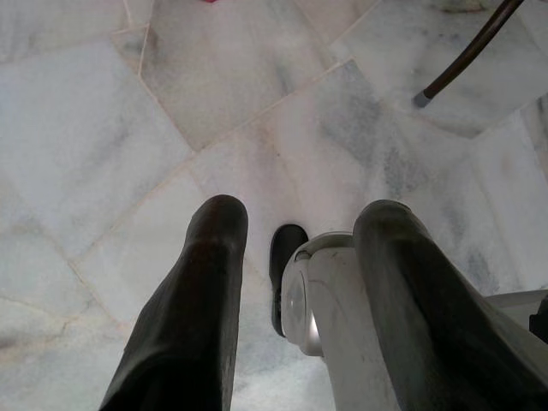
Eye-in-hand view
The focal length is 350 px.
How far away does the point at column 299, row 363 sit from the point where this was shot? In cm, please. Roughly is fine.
63 cm.

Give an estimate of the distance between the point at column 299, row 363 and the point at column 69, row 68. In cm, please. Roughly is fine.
66 cm.

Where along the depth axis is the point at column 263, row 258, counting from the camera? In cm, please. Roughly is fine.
62 cm.

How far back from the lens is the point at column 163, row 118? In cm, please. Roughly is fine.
62 cm.

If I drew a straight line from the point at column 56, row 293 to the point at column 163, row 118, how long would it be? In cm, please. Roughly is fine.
36 cm.

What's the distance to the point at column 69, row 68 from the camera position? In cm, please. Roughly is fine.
61 cm.

